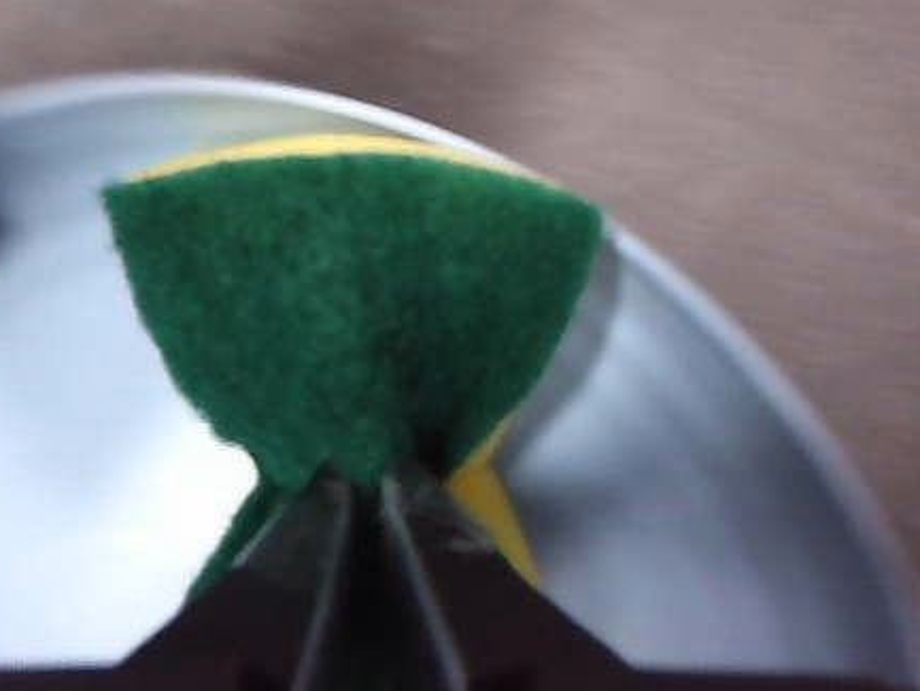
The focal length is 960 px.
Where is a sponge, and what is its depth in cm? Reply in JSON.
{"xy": [353, 298], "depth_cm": 13.1}
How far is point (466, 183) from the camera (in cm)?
13.7
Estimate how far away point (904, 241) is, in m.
0.309
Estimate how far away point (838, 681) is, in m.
0.059
